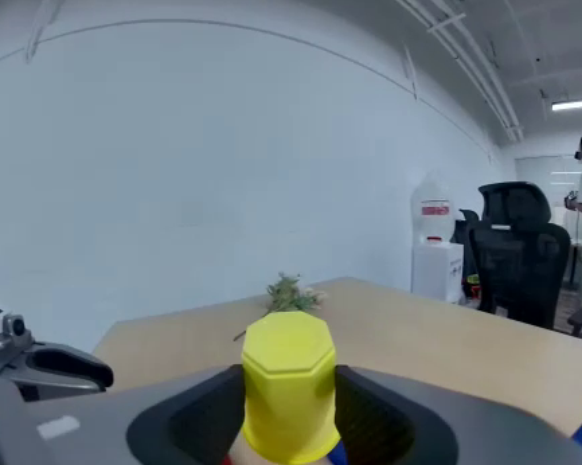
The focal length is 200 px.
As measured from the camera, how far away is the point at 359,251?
44.91 inches

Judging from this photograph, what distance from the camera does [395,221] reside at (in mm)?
1296

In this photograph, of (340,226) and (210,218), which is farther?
(340,226)

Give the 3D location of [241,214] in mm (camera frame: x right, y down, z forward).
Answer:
(-210, -79, 852)

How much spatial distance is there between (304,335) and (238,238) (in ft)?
2.552

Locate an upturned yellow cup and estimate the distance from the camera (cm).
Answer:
(289, 386), 8.2 cm

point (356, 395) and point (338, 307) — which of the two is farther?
point (338, 307)

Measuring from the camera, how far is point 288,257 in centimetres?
94.2

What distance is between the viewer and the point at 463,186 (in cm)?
188.3

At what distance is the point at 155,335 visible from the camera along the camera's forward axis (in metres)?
0.447

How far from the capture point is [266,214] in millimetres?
902

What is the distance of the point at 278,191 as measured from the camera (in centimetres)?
93.0

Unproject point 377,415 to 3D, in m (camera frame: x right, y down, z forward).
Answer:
(0.033, 0.067, 0.054)

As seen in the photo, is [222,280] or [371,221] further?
[371,221]

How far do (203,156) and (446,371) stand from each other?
3.265ft

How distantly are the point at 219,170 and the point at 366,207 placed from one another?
822 mm

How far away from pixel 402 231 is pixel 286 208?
0.892 meters

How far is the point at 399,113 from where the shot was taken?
1.373 meters
